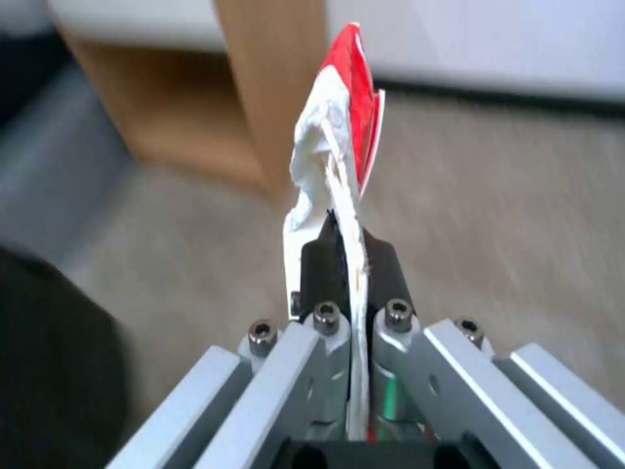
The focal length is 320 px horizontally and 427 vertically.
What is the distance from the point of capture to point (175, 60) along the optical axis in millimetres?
806

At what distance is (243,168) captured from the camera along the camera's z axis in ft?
2.104

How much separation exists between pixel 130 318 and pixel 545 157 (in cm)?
82.5

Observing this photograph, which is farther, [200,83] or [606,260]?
[200,83]

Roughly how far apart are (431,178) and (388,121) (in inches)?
6.57

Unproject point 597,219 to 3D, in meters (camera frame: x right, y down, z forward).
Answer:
(0.484, -0.021, 0.533)

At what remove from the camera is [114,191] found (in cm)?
76.1

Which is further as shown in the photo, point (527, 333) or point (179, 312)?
point (179, 312)

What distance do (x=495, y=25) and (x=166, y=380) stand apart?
0.762 meters

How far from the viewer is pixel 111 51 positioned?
667 mm

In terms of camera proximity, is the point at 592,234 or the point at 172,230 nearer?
the point at 592,234

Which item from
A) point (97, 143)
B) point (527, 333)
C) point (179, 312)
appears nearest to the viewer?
point (527, 333)

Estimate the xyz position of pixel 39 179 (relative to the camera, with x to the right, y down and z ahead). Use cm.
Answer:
(-52.5, -8.1, 60.4)

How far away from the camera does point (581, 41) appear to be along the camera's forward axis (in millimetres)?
561

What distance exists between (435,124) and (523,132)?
0.173 meters

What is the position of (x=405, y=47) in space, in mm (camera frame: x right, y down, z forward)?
(204, -311, 692)

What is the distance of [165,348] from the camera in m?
0.543

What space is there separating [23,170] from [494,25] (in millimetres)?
906

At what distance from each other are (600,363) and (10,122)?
1.013 metres

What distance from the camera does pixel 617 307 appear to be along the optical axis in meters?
0.461

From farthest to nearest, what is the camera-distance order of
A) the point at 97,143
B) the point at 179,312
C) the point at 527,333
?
the point at 97,143
the point at 179,312
the point at 527,333

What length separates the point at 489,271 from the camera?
0.519 meters

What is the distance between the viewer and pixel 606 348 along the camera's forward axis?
0.438m
